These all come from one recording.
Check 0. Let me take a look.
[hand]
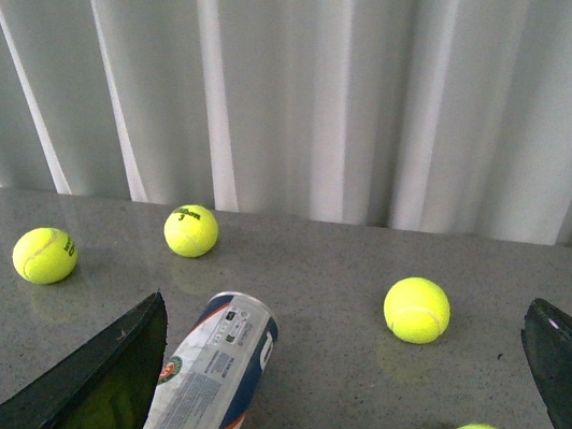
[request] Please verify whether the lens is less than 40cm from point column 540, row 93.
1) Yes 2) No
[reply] 2)
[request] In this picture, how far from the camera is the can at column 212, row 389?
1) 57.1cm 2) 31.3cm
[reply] 2)
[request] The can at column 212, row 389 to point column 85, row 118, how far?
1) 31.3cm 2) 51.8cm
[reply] 2)
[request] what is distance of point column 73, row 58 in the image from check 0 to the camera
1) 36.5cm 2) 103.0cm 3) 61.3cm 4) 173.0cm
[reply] 3)
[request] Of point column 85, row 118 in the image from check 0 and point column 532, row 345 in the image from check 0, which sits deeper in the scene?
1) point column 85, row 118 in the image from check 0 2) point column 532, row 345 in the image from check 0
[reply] 1)
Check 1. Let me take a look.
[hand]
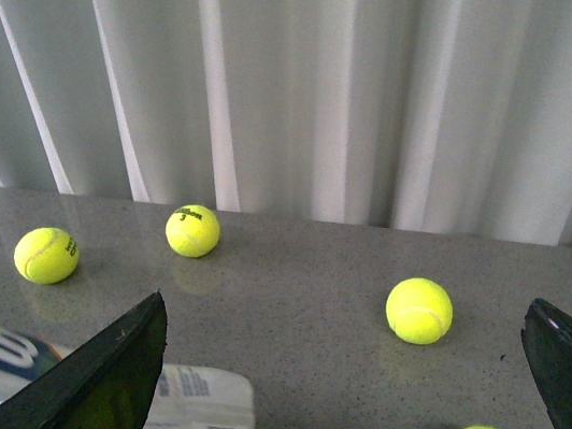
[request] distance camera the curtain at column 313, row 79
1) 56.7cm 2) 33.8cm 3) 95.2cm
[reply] 1)
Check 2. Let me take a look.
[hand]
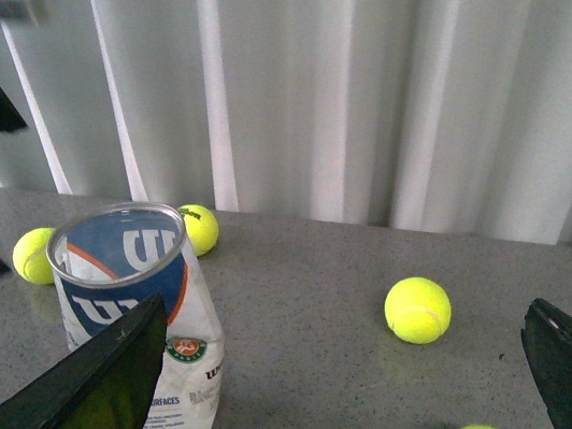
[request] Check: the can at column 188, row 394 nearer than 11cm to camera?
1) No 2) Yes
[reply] 1)
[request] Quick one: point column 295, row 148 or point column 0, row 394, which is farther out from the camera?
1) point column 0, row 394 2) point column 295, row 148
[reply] 2)
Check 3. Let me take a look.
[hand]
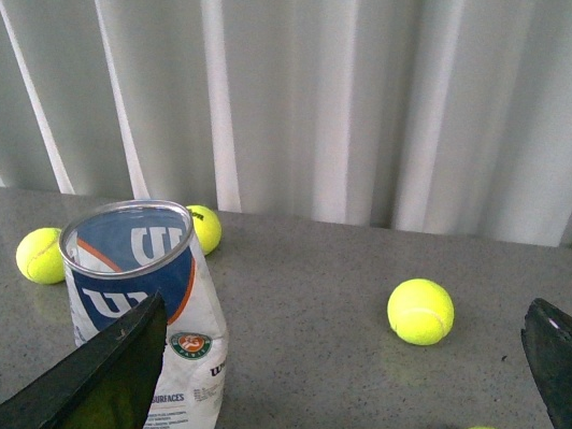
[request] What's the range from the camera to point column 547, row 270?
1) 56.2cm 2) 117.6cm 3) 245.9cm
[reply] 1)
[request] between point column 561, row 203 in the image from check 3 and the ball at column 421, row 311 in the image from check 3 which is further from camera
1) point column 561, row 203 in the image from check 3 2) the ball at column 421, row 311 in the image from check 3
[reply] 1)
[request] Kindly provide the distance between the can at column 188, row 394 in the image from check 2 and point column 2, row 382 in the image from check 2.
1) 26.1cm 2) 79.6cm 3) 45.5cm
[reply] 1)
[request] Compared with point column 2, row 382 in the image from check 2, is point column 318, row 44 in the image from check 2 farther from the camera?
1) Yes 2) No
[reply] 1)
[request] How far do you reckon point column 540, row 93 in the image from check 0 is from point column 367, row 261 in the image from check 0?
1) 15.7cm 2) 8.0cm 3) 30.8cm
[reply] 3)
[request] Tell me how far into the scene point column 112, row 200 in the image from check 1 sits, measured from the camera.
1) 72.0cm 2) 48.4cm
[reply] 1)
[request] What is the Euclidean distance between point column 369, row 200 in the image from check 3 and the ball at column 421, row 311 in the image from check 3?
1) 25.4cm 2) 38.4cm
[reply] 1)
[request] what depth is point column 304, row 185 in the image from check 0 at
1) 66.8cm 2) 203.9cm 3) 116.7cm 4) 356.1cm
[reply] 1)
